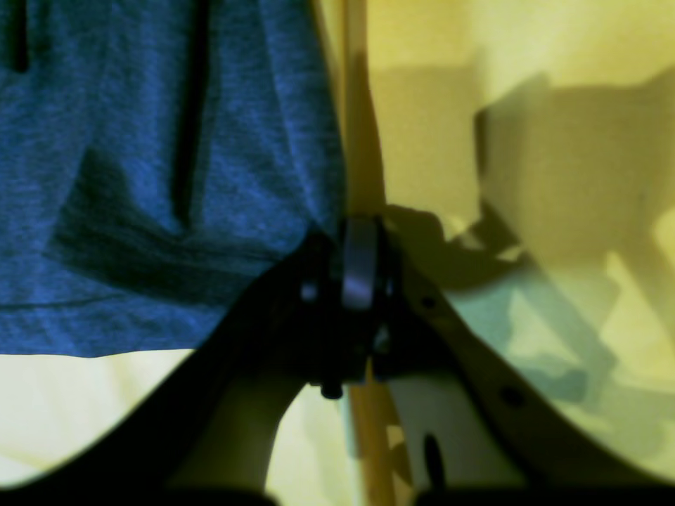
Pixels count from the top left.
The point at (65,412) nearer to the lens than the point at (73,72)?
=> No
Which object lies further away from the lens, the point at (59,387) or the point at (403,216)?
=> The point at (59,387) is further.
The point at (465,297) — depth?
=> 10.6 cm.
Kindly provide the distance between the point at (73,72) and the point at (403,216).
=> 11.3 cm
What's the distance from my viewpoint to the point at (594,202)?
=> Somewhere near 8.6 cm.
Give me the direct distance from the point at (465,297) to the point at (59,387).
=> roughly 19.0 cm
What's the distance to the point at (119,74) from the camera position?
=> Depth: 11.3 cm.
